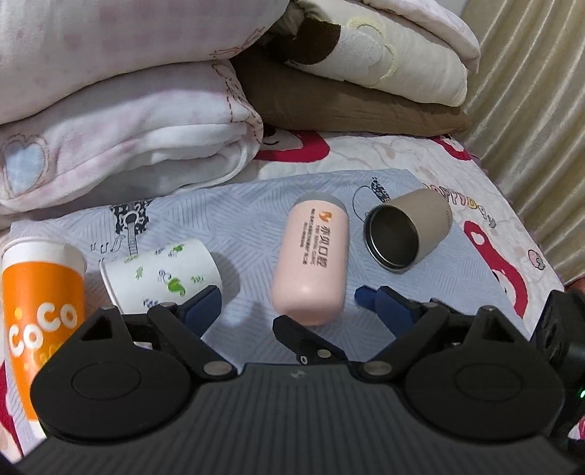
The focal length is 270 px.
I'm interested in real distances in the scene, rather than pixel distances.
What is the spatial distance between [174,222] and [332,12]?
13.68 inches

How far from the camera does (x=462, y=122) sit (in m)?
0.615

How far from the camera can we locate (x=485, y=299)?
12.39 inches

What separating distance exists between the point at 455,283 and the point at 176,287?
332 mm

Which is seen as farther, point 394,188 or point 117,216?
point 394,188

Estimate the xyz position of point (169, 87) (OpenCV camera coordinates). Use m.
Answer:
(-0.119, -0.131, 0.213)

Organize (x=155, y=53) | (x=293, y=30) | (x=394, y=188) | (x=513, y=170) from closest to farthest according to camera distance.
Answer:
(x=155, y=53) → (x=293, y=30) → (x=394, y=188) → (x=513, y=170)

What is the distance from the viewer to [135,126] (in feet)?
0.670

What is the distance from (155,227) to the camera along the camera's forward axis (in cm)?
23.8

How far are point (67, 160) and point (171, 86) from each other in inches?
4.86

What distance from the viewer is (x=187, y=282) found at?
17.2cm

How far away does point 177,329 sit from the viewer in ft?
0.255

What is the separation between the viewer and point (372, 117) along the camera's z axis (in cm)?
48.1

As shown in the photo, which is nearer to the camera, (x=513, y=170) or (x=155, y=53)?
(x=155, y=53)

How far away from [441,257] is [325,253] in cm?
22.2

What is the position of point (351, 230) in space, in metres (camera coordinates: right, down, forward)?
(0.066, 0.005, 0.320)

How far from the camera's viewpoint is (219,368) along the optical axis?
2.38 inches

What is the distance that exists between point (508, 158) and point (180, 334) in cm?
115.1

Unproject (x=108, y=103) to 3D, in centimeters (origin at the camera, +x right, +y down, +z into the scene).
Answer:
(-17.1, -11.1, 18.6)

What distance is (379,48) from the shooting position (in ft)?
1.155

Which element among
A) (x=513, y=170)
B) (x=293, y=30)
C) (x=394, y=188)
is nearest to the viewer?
(x=293, y=30)

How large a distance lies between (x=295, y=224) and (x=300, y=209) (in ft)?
0.057
